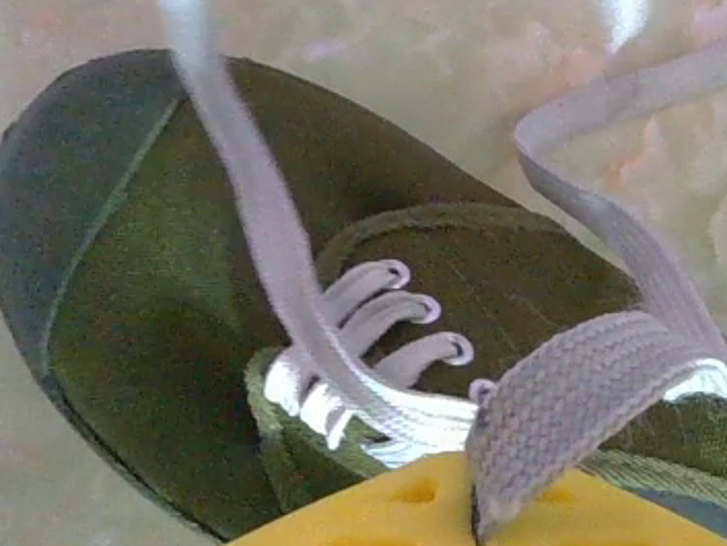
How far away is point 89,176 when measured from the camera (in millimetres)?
199

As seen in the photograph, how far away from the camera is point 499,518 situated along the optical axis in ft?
0.241

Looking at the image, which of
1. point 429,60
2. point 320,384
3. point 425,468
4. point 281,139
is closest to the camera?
point 425,468

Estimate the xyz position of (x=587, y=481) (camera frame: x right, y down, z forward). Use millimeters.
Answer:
(22, 21, 80)

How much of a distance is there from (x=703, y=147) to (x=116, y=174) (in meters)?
0.156

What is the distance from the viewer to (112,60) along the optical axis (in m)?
0.211

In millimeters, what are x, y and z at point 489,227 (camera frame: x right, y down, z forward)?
(27, -10, 171)

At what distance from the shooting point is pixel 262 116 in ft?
0.631

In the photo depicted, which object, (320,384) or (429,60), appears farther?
(429,60)

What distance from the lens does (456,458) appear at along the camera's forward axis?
0.290 feet

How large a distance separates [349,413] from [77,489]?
9.7 centimetres

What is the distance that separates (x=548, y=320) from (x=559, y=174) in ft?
0.232

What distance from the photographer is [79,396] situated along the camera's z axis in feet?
0.629

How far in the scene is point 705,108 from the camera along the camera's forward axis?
221 millimetres

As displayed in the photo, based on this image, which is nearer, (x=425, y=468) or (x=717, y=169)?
(x=425, y=468)

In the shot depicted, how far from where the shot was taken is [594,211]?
0.667ft

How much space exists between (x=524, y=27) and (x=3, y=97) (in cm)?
15.8
